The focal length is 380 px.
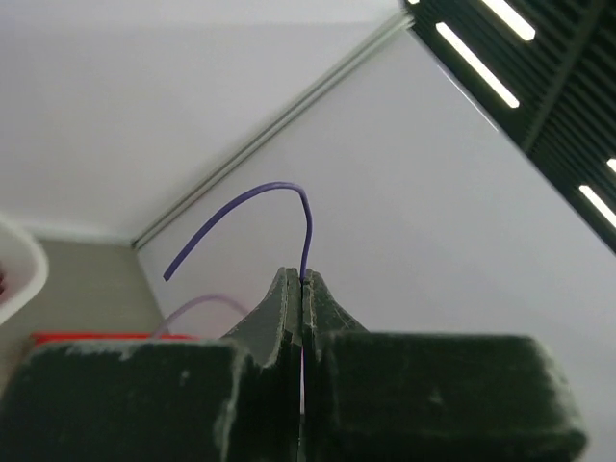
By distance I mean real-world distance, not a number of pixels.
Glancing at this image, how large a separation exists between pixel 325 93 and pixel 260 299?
0.548m

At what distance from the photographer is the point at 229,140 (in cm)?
95.5

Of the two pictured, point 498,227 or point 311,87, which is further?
point 311,87

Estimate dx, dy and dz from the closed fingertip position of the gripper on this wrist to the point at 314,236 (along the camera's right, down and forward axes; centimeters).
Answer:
(1.6, -1.0, 77.5)

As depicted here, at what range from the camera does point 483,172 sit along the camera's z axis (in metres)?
0.806

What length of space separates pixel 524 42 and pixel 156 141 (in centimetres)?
300.6

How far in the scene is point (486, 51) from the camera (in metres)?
3.274

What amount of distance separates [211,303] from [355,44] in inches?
29.39

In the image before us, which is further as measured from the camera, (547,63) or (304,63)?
(547,63)

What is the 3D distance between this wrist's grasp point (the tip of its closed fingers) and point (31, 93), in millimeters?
672

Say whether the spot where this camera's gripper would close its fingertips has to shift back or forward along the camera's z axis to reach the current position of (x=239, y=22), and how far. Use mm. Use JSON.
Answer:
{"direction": "forward", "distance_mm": 540}

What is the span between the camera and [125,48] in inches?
24.29

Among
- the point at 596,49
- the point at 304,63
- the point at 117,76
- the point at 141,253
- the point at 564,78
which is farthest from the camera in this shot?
the point at 564,78

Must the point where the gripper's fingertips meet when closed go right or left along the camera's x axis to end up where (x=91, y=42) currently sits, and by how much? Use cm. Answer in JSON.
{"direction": "left", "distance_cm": 33.5}

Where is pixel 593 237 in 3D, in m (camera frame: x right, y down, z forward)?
(0.550, 0.008, 0.722)

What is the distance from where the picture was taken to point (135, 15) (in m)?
0.583

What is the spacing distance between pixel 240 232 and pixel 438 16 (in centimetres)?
354.0

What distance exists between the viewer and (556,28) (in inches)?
96.33

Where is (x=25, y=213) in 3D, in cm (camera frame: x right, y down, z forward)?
(-60.7, -4.2, 80.0)

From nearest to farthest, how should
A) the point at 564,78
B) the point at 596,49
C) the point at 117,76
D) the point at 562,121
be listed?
1. the point at 117,76
2. the point at 596,49
3. the point at 564,78
4. the point at 562,121

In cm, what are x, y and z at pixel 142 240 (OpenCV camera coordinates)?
(-48.1, 2.1, 109.0)

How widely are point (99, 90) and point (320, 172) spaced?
497mm

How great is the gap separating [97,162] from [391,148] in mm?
646

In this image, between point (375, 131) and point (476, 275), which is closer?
point (476, 275)

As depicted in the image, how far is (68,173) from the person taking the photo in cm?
77.5

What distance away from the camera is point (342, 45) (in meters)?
0.881

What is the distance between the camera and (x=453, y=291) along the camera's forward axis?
0.799 metres
